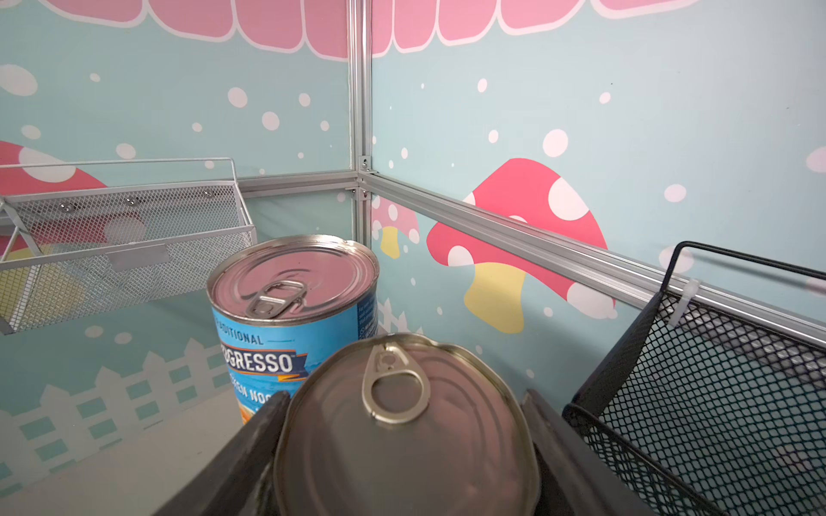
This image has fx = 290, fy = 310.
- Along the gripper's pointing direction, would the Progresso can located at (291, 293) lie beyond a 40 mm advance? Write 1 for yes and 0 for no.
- 1
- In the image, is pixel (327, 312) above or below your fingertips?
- Above
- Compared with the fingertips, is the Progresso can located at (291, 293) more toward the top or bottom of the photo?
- Top
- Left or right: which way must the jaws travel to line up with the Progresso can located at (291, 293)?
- Left
